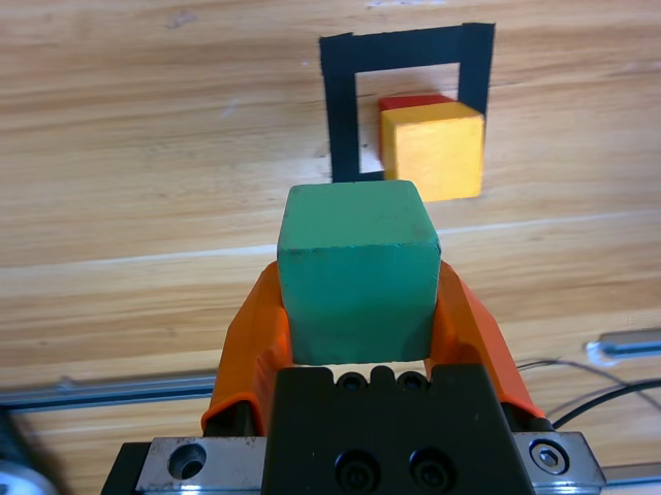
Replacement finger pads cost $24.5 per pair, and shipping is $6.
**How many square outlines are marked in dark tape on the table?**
one

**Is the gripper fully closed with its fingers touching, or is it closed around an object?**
closed around an object

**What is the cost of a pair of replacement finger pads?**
A pair of replacement finger pads costs $24.5.

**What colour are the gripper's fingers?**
orange

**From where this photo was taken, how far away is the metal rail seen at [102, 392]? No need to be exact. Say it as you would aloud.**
Thirty-three centimetres.

